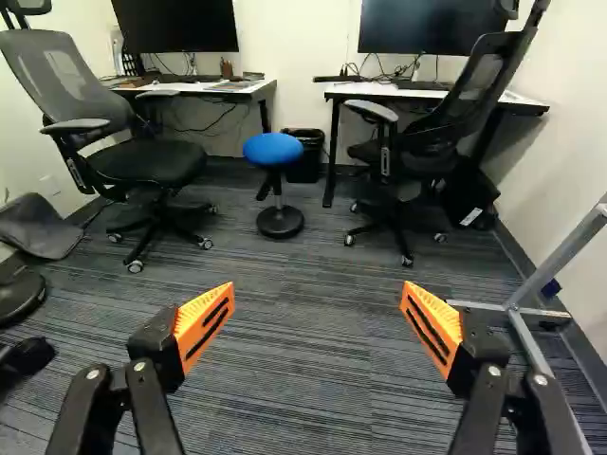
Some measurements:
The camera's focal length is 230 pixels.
Tell me the distance from the camera to the surface at (408, 295). A rough figure will do. Answer in a sentence. The surface at (408, 295) has a depth from the camera of 17 cm.
Is the round blue stool at (273, 149) nearer the camera than the black monitor at (177, 26) is? True or false? true
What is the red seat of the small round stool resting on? The seat is blue, and it's on a black stand
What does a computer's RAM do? RAM temporarily holds the data and programs a computer is using so it can reach them quickly.
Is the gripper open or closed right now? It's open
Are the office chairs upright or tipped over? Upright
